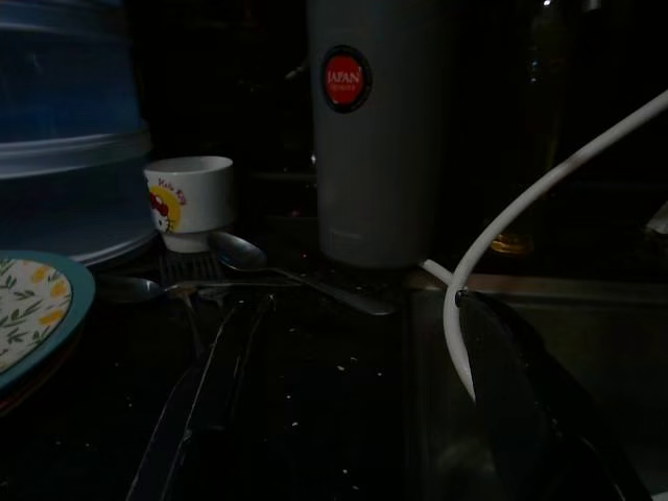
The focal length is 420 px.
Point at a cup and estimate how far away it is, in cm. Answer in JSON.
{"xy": [189, 187], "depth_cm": 37.8}
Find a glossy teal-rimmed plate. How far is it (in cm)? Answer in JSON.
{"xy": [81, 284], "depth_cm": 27.2}
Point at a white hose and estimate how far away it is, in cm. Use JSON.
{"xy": [455, 281], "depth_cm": 30.6}
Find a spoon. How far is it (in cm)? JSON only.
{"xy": [237, 253], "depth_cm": 38.5}
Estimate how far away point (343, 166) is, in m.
0.345
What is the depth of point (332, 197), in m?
0.365
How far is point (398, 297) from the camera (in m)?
0.332
